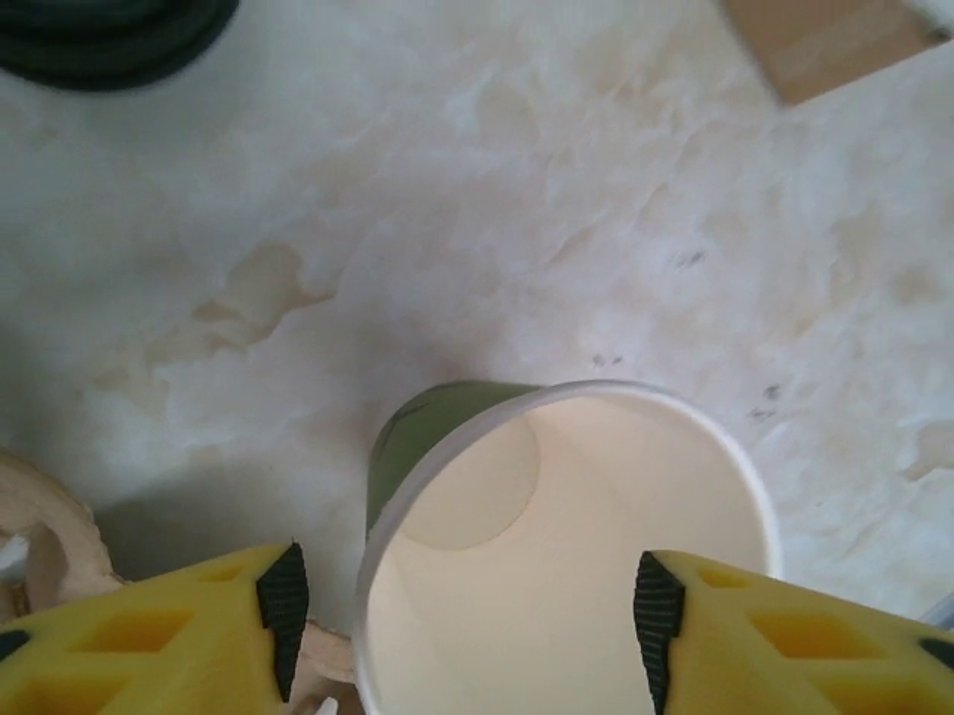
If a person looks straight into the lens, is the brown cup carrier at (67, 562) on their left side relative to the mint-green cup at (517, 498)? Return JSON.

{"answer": "no"}

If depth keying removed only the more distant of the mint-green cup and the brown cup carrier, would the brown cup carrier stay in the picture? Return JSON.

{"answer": "yes"}

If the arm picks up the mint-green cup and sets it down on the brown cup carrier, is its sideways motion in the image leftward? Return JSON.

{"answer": "yes"}

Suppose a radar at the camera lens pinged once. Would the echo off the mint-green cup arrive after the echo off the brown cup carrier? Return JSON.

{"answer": "yes"}

